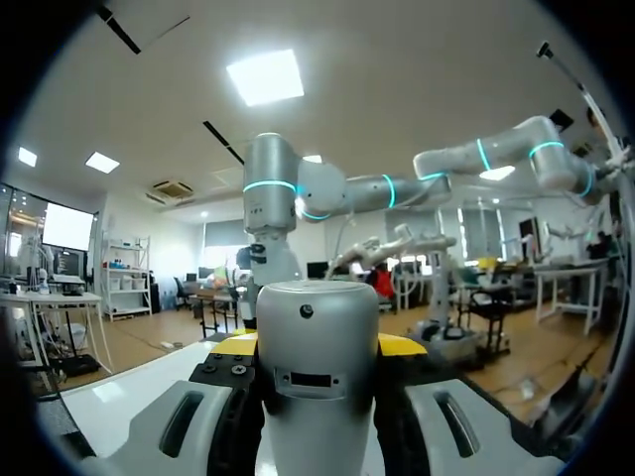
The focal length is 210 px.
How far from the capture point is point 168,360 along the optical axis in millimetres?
336

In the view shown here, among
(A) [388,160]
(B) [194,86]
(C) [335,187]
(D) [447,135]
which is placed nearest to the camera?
(C) [335,187]

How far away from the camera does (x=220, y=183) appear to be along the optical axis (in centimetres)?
351.7

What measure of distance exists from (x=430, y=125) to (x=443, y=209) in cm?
332.4

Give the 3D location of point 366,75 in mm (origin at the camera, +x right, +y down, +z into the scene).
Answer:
(405, -1555, 1431)

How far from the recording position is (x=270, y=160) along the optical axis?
346 mm

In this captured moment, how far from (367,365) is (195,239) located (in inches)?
257.66

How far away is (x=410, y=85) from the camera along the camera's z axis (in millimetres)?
1487

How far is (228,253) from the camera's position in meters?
5.103

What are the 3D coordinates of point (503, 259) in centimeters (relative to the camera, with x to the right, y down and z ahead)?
(433.4, 33.6, 363.7)

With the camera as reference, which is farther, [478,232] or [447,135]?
[478,232]

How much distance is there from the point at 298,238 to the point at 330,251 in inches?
34.24

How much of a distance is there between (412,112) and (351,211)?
2.206 metres

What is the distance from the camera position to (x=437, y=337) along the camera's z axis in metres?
1.589

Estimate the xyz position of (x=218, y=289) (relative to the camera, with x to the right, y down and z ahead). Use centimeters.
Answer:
(-105.6, 44.7, 193.1)

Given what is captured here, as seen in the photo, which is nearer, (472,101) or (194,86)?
(194,86)

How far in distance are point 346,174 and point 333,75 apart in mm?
2141

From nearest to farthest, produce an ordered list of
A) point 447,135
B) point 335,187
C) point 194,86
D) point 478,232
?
point 335,187 → point 194,86 → point 447,135 → point 478,232

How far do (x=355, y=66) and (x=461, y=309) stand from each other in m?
2.805

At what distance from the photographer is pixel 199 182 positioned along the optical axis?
3.317 metres

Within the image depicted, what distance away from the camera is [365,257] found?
1.529 meters

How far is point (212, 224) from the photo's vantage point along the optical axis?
5220mm

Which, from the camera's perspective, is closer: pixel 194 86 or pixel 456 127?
pixel 194 86
